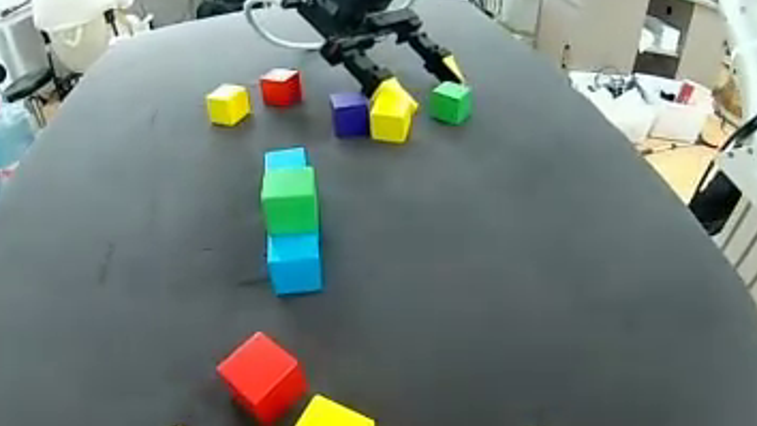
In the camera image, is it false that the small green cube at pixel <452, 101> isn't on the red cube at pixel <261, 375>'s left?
no

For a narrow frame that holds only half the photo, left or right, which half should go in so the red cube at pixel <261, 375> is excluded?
right

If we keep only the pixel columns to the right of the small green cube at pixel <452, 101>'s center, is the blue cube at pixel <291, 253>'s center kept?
no

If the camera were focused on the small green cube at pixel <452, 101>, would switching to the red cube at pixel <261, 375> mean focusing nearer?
yes

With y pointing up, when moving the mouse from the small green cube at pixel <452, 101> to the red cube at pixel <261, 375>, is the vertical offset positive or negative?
negative

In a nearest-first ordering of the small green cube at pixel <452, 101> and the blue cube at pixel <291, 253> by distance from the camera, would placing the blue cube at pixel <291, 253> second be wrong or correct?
wrong

